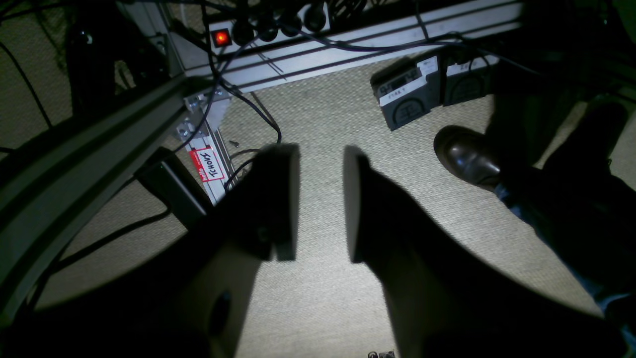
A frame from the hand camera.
which is nearer, the brown shoe near 467,156 or the spot at 306,63
a: the brown shoe near 467,156
b: the spot at 306,63

b

What's the distance from my viewpoint to the spot at 618,143?
a: 716 mm
b: 181 mm
c: 1422 mm
d: 360 mm

a

What depth would a depth sensor at the camera report for the spot at 143,100?
a: 373 mm
b: 589 mm
c: 236 mm

a

Between the spot at 518,239 and the spot at 61,107, what's closest to the camera?
a: the spot at 518,239
b: the spot at 61,107

b

Estimate how far from the lens the spot at 305,306 is.
a: 468 mm
b: 952 mm
c: 668 mm
d: 1358 mm

b

Is the gap between the camera and the spot at 503,239 smaller than 2000 mm?
a: Yes
b: No

a

The spot at 143,100 and the spot at 503,239: distance?
a: 552 mm
b: 1036 mm

b

how far away is the brown shoe near 467,156 from the spot at 61,107
a: 218 mm
b: 460 mm
c: 973 mm
d: 103 mm

c

